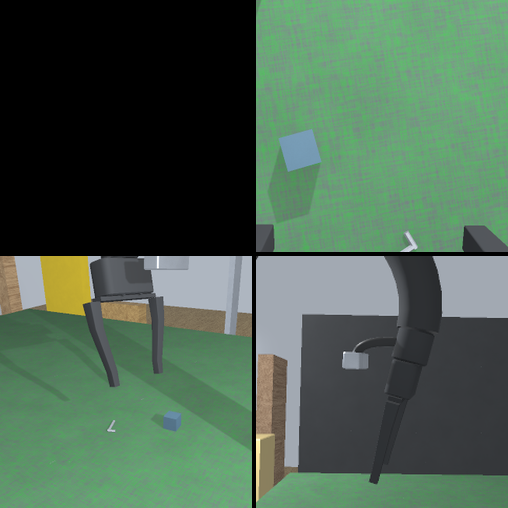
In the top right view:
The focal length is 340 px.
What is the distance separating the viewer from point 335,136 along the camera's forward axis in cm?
22.9

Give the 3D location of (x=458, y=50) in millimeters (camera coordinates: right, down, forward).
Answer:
(53, -53, 252)

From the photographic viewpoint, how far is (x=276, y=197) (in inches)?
8.55

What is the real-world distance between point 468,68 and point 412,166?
0.080 metres

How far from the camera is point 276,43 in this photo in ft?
0.745

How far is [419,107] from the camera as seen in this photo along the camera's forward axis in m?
0.242

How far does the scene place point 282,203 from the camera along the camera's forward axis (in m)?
0.218

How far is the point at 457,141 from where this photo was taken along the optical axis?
245 millimetres

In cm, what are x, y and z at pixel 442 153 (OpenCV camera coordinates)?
(4.1, 1.9, 24.2)

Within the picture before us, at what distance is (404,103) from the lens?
0.240 metres

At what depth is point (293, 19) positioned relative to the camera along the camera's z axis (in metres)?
0.231

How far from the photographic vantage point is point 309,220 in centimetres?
22.0

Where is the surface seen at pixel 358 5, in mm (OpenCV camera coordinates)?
(-16, -83, 241)
